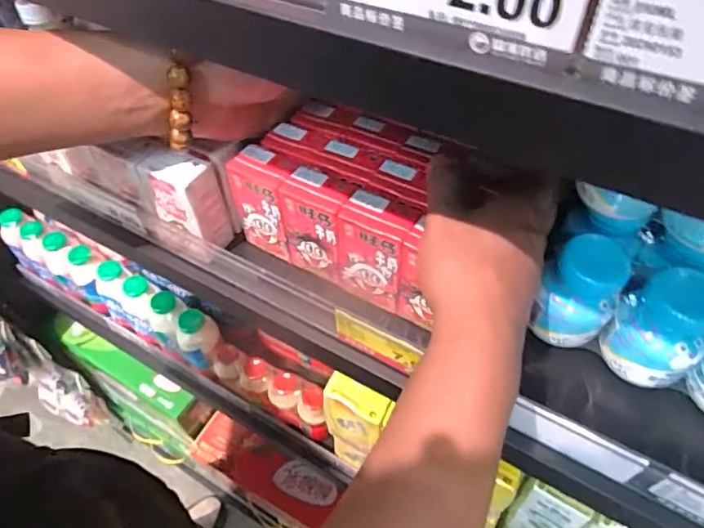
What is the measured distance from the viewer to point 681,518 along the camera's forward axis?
1.002 feet

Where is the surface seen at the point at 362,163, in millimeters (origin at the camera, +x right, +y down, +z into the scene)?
(8, -74, 380)

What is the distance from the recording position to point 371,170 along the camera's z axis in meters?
0.38

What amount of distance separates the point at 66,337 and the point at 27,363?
0.262ft

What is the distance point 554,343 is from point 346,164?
19.8 cm

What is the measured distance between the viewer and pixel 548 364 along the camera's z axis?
369mm

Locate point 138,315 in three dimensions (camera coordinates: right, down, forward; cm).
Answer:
(-29.5, 7.2, 71.2)

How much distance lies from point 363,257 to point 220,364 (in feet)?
1.29

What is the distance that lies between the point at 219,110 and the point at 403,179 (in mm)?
140

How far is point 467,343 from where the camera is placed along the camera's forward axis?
0.25 meters

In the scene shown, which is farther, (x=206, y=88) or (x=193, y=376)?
(x=193, y=376)

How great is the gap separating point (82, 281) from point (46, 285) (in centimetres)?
12.8

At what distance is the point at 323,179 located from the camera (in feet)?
1.22

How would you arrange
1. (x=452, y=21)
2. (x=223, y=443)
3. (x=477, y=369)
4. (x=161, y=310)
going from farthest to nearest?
(x=223, y=443) → (x=161, y=310) → (x=477, y=369) → (x=452, y=21)

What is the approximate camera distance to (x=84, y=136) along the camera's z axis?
1.096 ft

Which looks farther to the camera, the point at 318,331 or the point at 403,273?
the point at 318,331

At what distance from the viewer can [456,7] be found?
0.551 ft

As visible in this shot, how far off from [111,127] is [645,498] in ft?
1.33

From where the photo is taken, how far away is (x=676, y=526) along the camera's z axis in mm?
307

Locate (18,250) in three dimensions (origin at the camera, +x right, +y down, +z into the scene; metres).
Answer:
(-0.524, -0.021, 0.811)

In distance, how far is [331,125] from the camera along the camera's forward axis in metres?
0.41

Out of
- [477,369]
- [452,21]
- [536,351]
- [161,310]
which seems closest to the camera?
[452,21]

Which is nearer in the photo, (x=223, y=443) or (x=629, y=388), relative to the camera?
(x=629, y=388)
